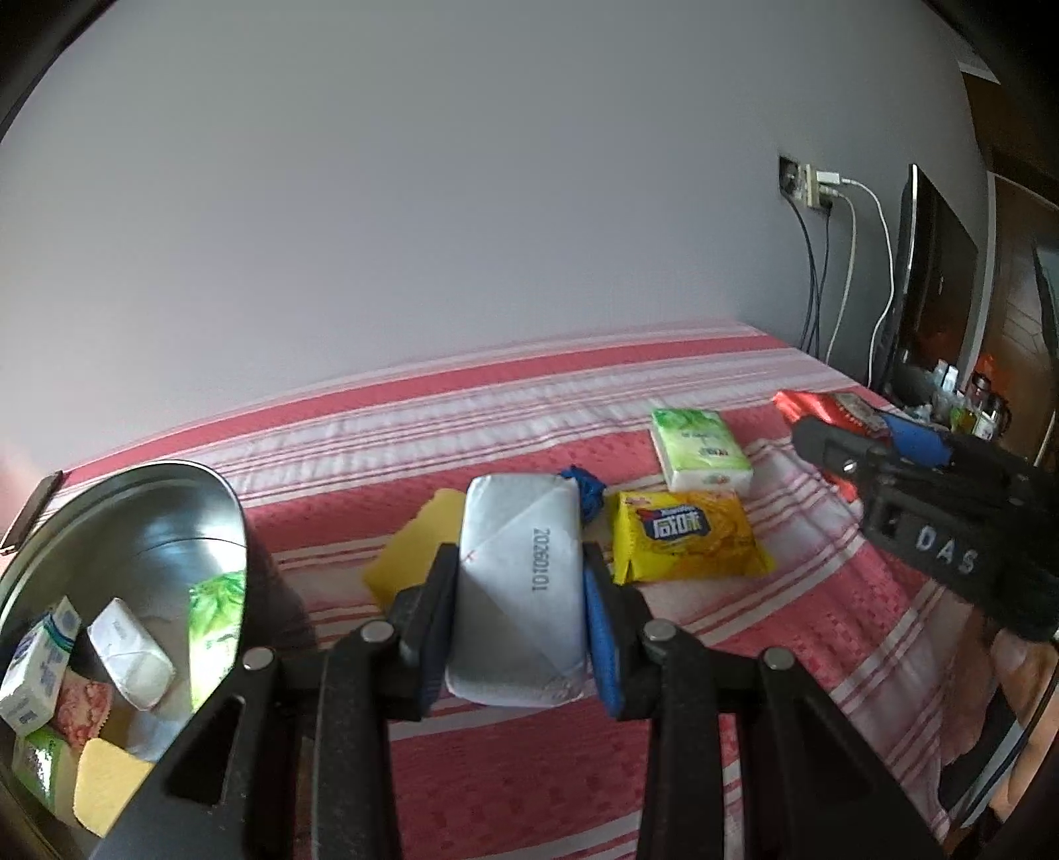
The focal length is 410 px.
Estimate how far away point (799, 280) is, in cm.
55.0
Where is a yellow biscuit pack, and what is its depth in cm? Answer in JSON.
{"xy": [667, 536], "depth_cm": 17.7}
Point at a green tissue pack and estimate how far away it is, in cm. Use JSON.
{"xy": [700, 455], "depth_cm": 21.4}
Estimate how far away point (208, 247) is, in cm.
28.0
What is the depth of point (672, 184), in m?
0.405
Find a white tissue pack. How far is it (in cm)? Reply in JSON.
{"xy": [520, 652], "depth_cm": 8.6}
